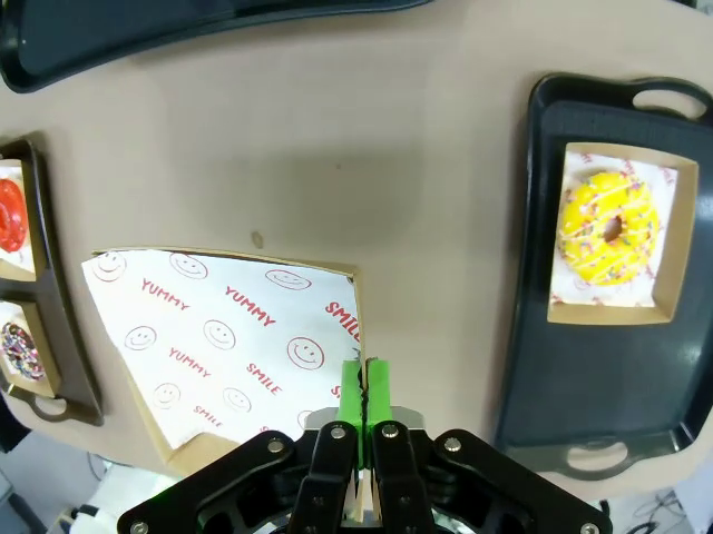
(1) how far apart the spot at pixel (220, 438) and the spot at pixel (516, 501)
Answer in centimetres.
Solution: about 16.5 cm
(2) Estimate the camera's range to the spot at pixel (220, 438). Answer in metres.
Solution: about 0.198 m
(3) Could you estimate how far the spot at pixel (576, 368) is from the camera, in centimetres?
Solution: about 35.2 cm
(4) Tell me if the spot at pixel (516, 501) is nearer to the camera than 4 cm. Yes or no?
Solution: no
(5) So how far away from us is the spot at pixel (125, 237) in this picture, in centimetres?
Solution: about 37.0 cm
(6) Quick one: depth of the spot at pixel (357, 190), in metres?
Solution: about 0.327 m
